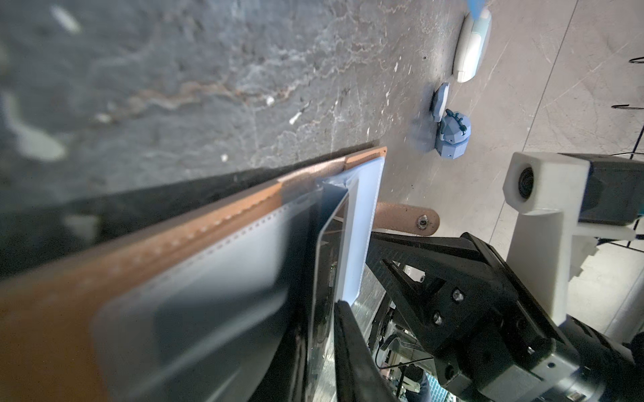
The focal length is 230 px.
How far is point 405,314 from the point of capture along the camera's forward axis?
0.156m

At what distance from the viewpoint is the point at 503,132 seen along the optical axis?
0.543 m

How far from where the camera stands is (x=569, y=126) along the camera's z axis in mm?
483

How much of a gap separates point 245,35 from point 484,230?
2.368 feet

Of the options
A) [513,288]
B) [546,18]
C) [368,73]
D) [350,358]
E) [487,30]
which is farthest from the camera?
[546,18]

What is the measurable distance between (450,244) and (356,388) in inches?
5.22

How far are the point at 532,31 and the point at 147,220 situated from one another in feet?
2.425

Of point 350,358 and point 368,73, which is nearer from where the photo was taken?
point 350,358

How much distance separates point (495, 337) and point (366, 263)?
8.1cm

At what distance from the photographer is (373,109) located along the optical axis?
0.410 feet

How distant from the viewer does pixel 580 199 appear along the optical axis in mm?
111

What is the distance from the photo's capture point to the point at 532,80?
0.502 m

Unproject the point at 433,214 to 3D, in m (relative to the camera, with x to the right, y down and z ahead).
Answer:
(0.082, 0.017, 0.164)

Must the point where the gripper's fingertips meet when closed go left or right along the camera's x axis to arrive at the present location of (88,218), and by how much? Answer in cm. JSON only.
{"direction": "left", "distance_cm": 3.5}

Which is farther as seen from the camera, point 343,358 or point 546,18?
point 546,18

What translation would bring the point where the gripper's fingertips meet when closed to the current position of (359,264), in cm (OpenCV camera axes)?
(2.5, -0.6, 5.2)

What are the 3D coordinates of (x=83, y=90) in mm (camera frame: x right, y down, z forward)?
(-33, -13, 31)

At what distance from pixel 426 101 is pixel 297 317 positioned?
26.6 centimetres

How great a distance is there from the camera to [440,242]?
163 mm

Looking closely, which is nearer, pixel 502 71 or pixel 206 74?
pixel 206 74

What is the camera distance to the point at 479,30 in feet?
1.201

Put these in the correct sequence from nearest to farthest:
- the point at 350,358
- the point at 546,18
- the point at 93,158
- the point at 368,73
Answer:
the point at 93,158
the point at 350,358
the point at 368,73
the point at 546,18

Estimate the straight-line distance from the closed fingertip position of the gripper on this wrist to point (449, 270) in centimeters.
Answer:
9.0

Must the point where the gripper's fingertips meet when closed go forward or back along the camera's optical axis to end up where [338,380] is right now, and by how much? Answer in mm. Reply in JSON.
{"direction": "back", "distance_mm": 21}

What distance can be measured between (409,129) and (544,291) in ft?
0.492

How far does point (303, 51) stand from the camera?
0.218 ft

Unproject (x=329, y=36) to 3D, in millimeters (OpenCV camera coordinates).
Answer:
(3, -48, 75)
